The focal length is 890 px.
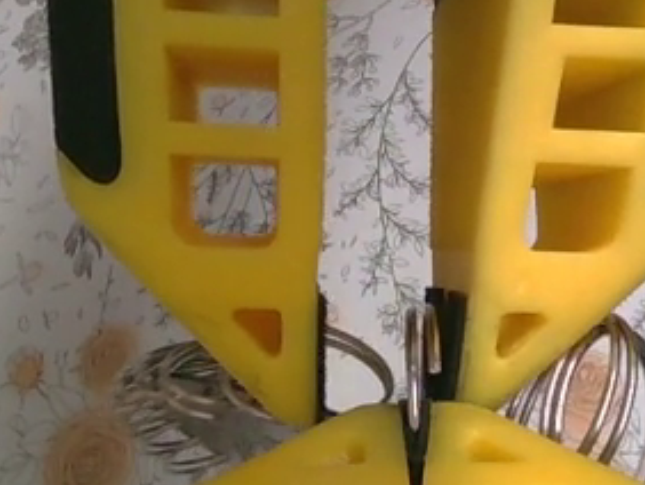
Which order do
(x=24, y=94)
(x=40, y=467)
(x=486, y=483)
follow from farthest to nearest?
1. (x=24, y=94)
2. (x=40, y=467)
3. (x=486, y=483)

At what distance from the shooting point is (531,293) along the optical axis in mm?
95

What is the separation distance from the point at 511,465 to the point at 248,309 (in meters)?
0.032

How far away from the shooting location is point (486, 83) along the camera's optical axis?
9.0 cm

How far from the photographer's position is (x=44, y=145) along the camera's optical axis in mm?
465

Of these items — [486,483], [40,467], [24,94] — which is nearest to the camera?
[486,483]

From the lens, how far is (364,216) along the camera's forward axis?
0.395m

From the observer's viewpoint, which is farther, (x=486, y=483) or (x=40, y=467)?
(x=40, y=467)

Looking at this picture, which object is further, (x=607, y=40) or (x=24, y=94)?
(x=24, y=94)

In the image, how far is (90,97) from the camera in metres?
0.086

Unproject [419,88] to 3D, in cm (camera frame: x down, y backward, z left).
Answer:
(-7.3, -41.7, -4.6)

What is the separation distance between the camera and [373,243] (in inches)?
15.27

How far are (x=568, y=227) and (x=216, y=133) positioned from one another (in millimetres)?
43

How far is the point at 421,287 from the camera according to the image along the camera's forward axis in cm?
37.3

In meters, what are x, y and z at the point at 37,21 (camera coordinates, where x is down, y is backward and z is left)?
(-0.126, -0.508, 0.161)

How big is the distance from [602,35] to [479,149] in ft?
0.058

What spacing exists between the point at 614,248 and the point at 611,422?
253 mm

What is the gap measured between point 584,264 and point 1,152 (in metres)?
0.426

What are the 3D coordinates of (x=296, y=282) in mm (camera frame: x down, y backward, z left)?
(4, -93, 3)

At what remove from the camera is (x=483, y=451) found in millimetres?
83

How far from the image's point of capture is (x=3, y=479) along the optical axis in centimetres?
39.0

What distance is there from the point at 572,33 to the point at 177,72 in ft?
0.130

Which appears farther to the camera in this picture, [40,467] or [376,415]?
[40,467]
